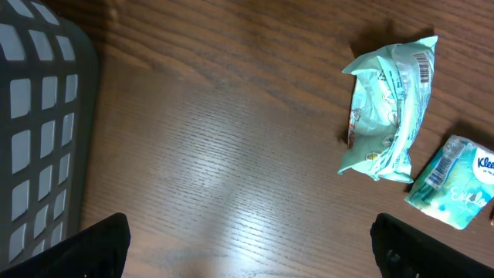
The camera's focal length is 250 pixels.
the teal packet @ column 394, row 70 horizontal side vs hand:
right
Own-frame vertical end effector shift toward the teal packet @ column 394, row 70:
up
end effector approach distance the grey slatted basket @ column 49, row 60:
9.4 centimeters
